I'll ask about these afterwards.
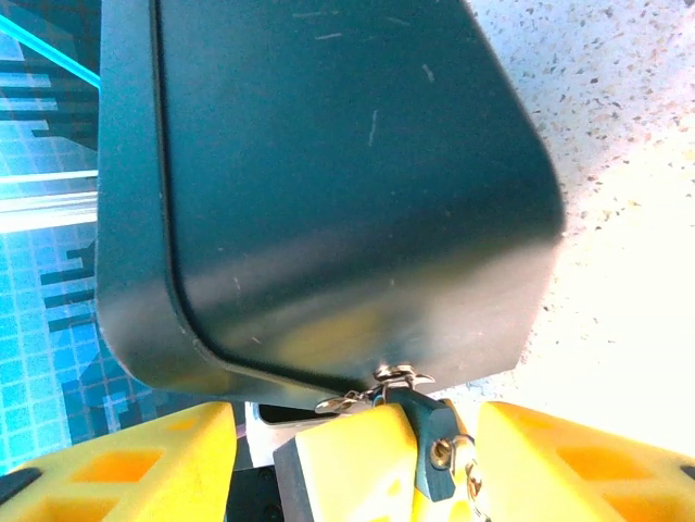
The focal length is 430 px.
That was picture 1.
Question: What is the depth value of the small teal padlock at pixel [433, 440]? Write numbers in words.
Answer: one hundred ten millimetres

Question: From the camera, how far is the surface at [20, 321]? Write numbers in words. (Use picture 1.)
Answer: seven hundred two millimetres

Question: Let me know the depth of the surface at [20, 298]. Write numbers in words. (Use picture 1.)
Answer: seven hundred thirteen millimetres

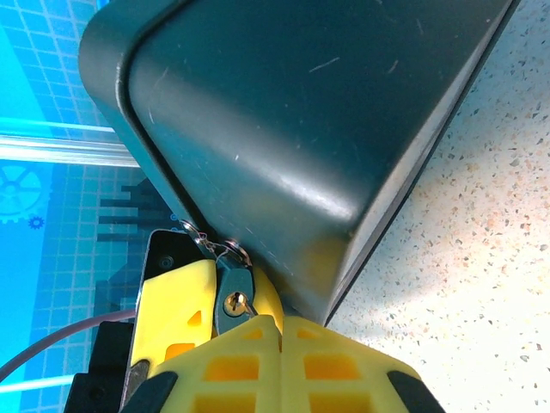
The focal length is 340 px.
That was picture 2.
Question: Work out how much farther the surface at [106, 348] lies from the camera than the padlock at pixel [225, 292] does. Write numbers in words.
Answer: forty-seven millimetres

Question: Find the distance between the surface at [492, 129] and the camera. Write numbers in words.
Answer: one hundred seventy-nine millimetres

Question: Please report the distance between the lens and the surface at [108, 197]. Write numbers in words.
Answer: eight hundred eleven millimetres

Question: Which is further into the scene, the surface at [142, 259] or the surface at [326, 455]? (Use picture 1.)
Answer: the surface at [326, 455]

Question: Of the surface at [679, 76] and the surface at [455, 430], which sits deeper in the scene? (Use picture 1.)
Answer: the surface at [679, 76]

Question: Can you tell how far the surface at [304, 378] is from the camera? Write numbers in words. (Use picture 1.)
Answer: one hundred nine millimetres

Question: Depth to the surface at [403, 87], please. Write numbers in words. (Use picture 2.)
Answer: sixty-one millimetres

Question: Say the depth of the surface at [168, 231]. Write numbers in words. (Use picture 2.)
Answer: two hundred nine millimetres

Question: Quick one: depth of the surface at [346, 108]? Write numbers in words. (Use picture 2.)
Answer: sixty millimetres

